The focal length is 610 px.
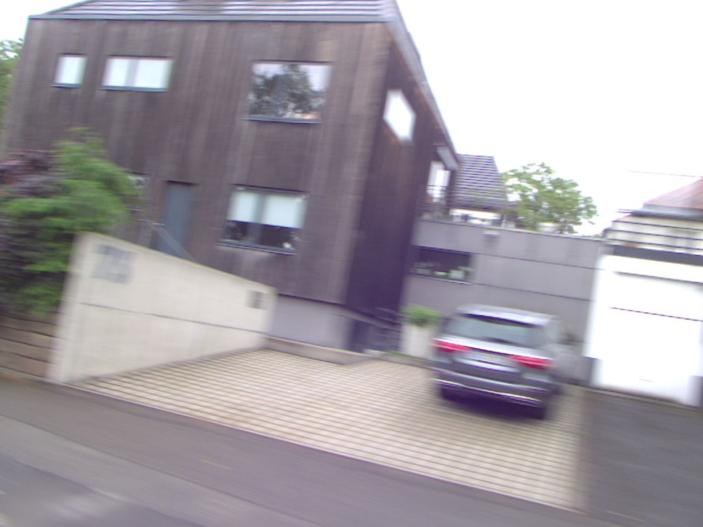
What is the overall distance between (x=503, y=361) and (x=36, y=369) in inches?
234

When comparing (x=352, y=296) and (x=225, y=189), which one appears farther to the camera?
(x=225, y=189)

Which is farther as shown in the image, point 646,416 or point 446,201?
point 446,201

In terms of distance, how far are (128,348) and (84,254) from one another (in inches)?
56.0

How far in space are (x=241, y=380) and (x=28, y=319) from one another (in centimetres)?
282

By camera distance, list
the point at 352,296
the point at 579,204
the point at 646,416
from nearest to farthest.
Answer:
the point at 646,416, the point at 352,296, the point at 579,204

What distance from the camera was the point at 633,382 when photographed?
14.7 m

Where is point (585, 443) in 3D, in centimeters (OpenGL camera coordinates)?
(311, -229, -774)

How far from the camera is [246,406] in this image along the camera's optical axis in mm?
7420

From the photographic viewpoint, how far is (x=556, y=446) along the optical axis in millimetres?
7308

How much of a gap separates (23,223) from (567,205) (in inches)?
515

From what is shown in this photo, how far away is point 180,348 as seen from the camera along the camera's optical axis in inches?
369

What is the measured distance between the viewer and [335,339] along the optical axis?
42.7ft

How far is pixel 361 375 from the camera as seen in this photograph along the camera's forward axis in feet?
33.7

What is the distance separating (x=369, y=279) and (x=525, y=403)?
683cm

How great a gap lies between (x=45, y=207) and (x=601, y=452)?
24.3 feet

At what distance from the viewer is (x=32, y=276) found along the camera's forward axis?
314 inches

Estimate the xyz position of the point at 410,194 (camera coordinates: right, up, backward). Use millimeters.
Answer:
(1579, 1753, -16314)

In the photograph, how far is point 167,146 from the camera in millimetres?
15039

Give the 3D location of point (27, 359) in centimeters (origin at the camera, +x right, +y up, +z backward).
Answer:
(-402, -117, -774)

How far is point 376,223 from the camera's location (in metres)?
14.2

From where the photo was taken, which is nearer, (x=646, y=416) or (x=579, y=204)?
(x=646, y=416)

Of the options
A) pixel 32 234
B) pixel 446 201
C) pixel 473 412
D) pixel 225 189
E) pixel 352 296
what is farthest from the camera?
pixel 446 201
